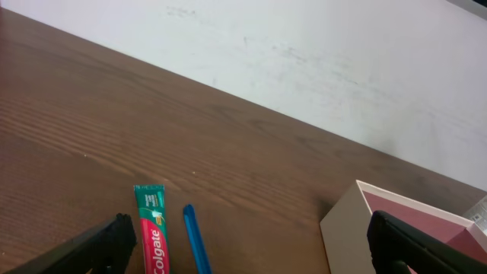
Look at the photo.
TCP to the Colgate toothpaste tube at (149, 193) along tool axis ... 0.155 m.
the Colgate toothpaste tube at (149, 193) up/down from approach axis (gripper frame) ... 0.110 m down.
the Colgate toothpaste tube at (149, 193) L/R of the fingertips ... Left.
